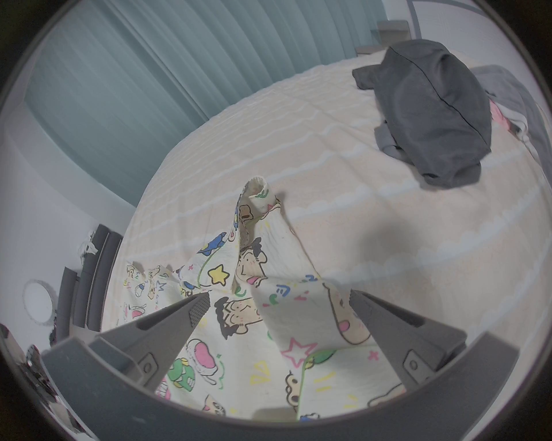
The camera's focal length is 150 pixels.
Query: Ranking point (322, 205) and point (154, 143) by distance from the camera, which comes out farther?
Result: point (154, 143)
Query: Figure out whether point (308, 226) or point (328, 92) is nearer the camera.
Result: point (308, 226)
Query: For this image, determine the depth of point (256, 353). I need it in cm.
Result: 9.6
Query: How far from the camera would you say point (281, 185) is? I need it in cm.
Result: 20.3
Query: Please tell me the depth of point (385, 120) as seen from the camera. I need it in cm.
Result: 15.8
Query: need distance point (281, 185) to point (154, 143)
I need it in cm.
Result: 157.7
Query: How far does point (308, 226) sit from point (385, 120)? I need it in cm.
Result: 19.6
